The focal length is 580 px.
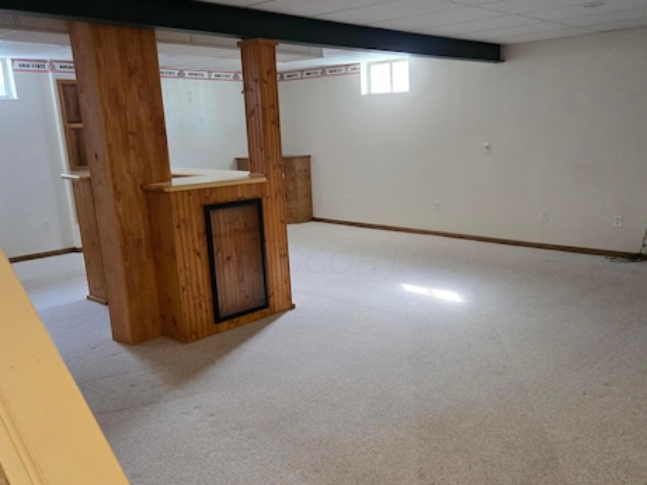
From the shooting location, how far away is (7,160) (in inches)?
266

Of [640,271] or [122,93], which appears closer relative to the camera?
[122,93]

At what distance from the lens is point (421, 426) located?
2.73 metres

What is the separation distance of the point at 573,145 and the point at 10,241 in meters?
6.22

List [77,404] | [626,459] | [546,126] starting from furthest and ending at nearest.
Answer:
1. [546,126]
2. [626,459]
3. [77,404]

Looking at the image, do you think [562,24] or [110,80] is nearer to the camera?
[110,80]

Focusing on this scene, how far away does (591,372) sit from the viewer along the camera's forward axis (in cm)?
318

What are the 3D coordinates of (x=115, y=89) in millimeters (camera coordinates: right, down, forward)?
(-1293, -960, 3803)

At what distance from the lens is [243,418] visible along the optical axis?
2.93 meters

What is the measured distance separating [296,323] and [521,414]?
1.94 m

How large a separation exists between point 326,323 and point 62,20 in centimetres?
251

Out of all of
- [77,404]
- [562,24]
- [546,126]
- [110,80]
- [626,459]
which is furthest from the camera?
[546,126]

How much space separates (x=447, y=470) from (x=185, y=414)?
1.37 metres

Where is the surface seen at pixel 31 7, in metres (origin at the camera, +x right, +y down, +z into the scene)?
(-1.44, -1.16, 3.06)

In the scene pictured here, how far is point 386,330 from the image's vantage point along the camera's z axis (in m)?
4.05

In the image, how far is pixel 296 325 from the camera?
4249 mm

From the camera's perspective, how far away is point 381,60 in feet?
25.1

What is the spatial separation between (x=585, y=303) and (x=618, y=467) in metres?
2.27

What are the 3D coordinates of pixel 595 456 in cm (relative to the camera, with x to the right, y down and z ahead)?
(117, 92, 239)

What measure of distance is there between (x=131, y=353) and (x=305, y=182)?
519cm

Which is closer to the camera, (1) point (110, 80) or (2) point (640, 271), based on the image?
(1) point (110, 80)

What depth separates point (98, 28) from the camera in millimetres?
3686

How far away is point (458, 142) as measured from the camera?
690cm
